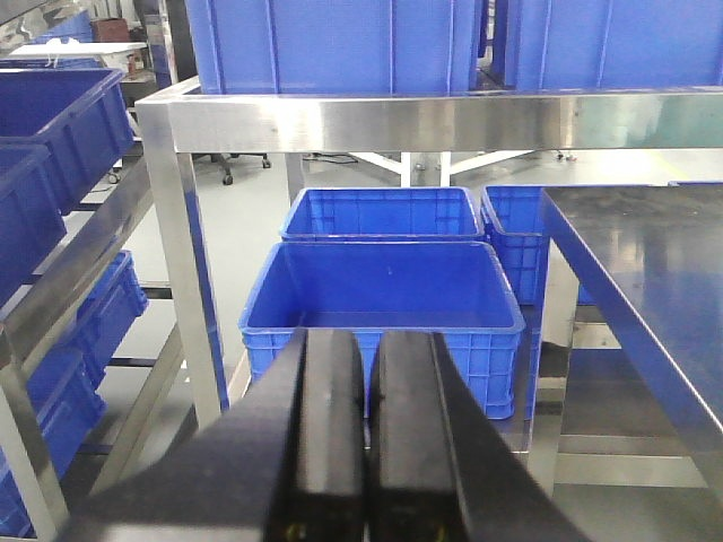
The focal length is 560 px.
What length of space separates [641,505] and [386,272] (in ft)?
2.375

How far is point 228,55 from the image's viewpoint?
63.7cm

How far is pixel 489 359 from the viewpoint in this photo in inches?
31.79

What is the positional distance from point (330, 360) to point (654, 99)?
618mm

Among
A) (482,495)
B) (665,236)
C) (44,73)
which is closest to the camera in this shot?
(482,495)

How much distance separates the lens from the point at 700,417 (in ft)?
1.059

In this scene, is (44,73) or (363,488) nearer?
(363,488)

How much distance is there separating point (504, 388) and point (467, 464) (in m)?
0.809

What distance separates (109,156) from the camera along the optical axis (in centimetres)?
104.4

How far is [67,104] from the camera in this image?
1.074 m

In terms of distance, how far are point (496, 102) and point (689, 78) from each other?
23.2cm

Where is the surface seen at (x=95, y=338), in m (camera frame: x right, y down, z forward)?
(-0.505, 0.184, 1.139)

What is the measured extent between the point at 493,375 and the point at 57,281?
0.648 m

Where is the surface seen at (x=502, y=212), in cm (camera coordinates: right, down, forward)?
(36.3, -8.0, 130.9)

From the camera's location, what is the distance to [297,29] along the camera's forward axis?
0.619m

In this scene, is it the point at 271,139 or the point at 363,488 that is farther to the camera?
the point at 271,139

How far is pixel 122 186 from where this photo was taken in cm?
96.3

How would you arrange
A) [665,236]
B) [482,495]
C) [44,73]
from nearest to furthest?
[482,495], [665,236], [44,73]

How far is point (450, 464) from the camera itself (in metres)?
0.072

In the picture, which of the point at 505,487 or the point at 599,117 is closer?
the point at 505,487

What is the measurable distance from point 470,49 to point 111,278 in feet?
2.977

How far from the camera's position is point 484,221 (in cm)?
119.2

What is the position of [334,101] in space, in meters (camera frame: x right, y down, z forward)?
(-0.012, -0.157, 0.601)
